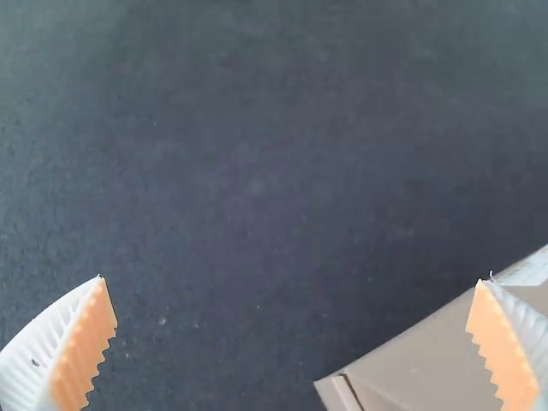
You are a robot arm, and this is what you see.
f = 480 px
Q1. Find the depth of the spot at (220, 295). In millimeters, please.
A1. Approximately 314 mm.

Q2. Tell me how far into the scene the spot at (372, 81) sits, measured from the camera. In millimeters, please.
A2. Approximately 400 mm.

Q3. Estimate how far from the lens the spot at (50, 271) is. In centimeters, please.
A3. Approximately 30.9 cm.

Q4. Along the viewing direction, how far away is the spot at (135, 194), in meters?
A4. Approximately 0.339 m.

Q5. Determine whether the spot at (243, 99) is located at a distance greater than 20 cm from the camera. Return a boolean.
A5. True

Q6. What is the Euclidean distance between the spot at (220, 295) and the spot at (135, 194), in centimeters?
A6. Approximately 10.2 cm.

